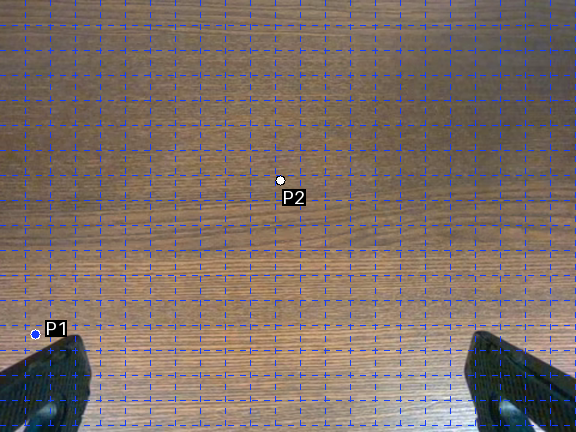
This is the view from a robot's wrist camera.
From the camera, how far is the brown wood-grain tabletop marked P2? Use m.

The brown wood-grain tabletop marked P2 sits about 0.281 m away.

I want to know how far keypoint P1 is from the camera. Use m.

Roughly 0.245 m.

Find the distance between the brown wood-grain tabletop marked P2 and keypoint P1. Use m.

About 0.190 m, straight-line.

